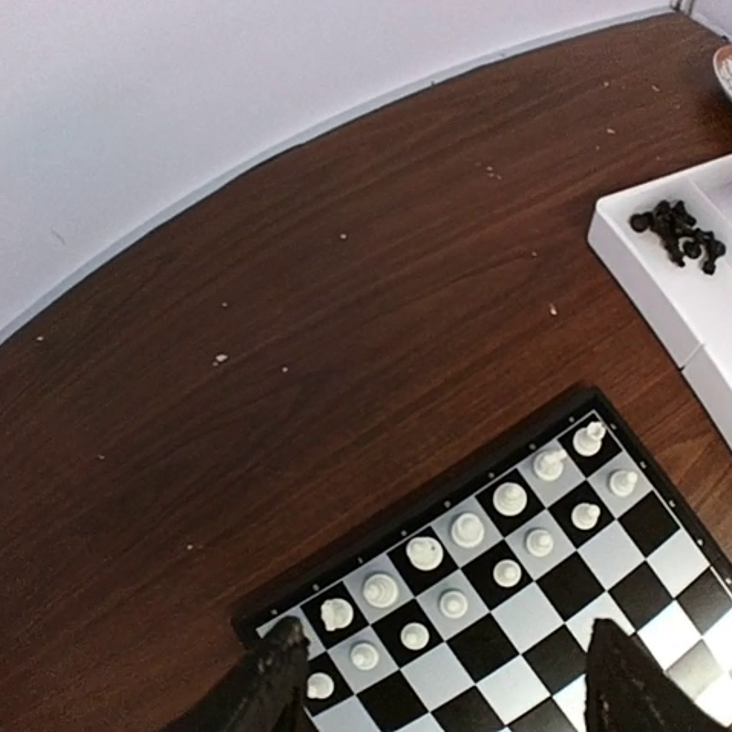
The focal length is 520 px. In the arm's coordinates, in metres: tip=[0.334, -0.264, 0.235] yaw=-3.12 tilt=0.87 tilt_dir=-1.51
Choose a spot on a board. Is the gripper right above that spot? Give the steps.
Board: at (498, 669)
Going straight down, the gripper lands at: (463, 621)
Offset right in the picture: about 0.020 m
Offset up in the picture: about -0.030 m
Picture right, in the arm's axes = (cos(yaw), sin(yaw)) = (cos(-3.12), sin(-3.12)) = (-1.000, -0.022)
Picture up, in the arm's axes = (-sin(yaw), cos(yaw)) = (0.022, -1.000)
Move = offset right * picture right + offset up * picture up = 0.020 * (-1.000, -0.022) + (-0.030) * (0.022, -1.000) = (-0.021, 0.030) m
Goal = tip + move = (0.334, -0.264) + (-0.021, 0.030) = (0.313, -0.234) m
Distance to move = sqrt((-0.021)^2 + 0.030^2) = 0.037 m
Lined up (within 0.02 m)? 0.037 >= 0.02, so no
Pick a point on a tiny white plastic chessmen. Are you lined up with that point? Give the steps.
Tiny white plastic chessmen: at (549, 463)
Going straight down, the gripper lands at: (463, 621)
Offset right in the picture: about 0.052 m
Offset up in the picture: about 0.093 m
Picture right, in the arm's axes = (cos(yaw), sin(yaw)) = (cos(-3.12), sin(-3.12)) = (-1.000, -0.022)
Picture up, in the arm's axes = (-sin(yaw), cos(yaw)) = (0.022, -1.000)
Move = offset right * picture right + offset up * picture up = 0.052 * (-1.000, -0.022) + 0.093 * (0.022, -1.000) = (-0.050, -0.094) m
Goal = tip + move = (0.334, -0.264) + (-0.050, -0.094) = (0.284, -0.358) m
Distance to move = sqrt((-0.050)^2 + (-0.094)^2) = 0.106 m
Lined up (within 0.02 m)? 0.106 >= 0.02, so no
